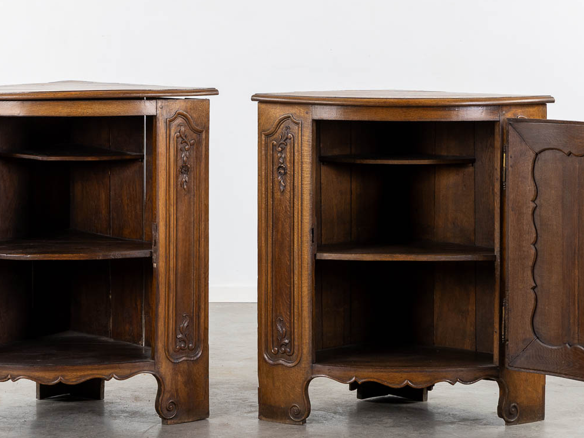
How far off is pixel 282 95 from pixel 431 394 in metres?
1.46

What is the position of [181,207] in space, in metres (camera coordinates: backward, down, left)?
(-4.15, -0.04, 0.40)

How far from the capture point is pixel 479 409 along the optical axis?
4.55m

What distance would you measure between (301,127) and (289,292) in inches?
23.5

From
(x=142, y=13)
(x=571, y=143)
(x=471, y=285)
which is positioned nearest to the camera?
(x=571, y=143)

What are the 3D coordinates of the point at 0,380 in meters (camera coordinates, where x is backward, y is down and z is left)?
(-4.12, 0.58, 1.05)

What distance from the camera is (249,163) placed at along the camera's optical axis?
7.01m

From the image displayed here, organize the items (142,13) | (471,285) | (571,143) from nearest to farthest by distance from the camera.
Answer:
(571,143) → (471,285) → (142,13)

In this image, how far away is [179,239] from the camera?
417 cm

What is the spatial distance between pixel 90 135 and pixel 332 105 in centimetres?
109

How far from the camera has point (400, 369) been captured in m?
4.19

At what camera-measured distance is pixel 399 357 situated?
438 centimetres

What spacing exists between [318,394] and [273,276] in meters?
0.76

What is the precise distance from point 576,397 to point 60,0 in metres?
3.84

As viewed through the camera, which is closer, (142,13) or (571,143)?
(571,143)

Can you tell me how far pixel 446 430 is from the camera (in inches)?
167

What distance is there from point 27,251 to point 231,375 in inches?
52.7

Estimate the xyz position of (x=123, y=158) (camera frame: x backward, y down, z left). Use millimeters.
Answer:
(-4249, -225, 619)

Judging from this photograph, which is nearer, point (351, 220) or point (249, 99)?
point (351, 220)

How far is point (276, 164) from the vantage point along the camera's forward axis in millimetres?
4189

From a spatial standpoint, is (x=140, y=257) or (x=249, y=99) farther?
(x=249, y=99)

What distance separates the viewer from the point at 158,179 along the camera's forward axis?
4.10m

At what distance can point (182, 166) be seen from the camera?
4139mm
